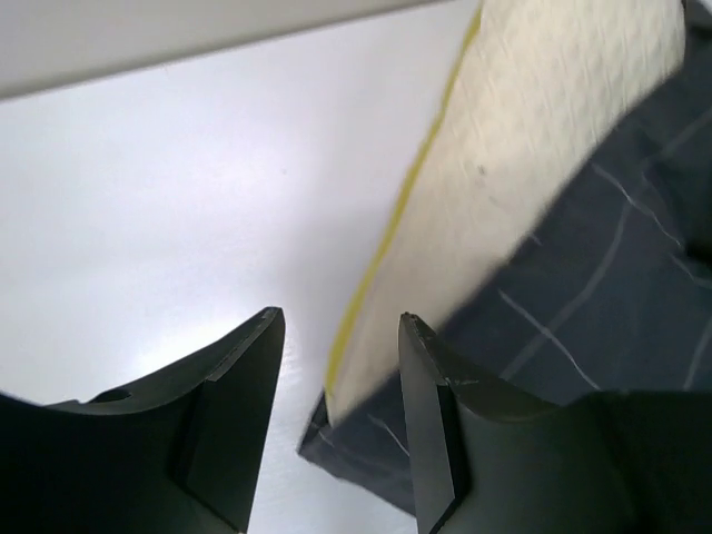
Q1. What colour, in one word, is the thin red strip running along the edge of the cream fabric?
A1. Yellow

Q2. Estimate the camera's range to the point at x=534, y=145.
A2. 13.3 inches

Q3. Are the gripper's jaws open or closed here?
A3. The jaws are open, with a clear gap between them.

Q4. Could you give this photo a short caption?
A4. A gripper's open jaws hover over cream and dark patterned fabric lying on a pale, shiny surface.

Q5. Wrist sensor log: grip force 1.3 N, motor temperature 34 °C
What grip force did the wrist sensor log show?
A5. The log showed a grip force of 1.3 N.

